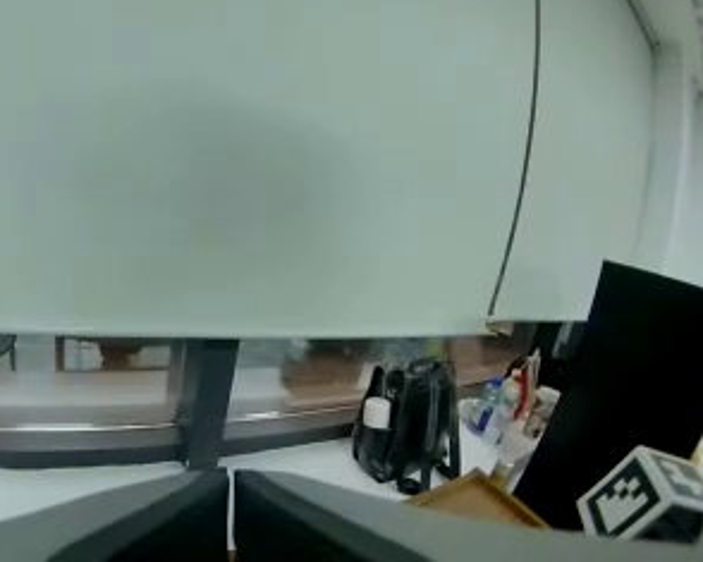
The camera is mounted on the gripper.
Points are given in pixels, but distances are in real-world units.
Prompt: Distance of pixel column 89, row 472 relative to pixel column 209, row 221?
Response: 60.8cm.

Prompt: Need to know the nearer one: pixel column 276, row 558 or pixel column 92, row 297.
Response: Pixel column 276, row 558.

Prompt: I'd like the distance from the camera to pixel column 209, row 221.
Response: 54.8cm.

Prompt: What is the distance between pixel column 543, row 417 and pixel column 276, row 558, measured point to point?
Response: 150.4cm.

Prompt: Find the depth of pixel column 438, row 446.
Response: 92.0cm.

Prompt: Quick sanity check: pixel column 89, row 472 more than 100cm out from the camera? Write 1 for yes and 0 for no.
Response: 0

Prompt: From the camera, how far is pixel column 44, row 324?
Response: 41.2cm.

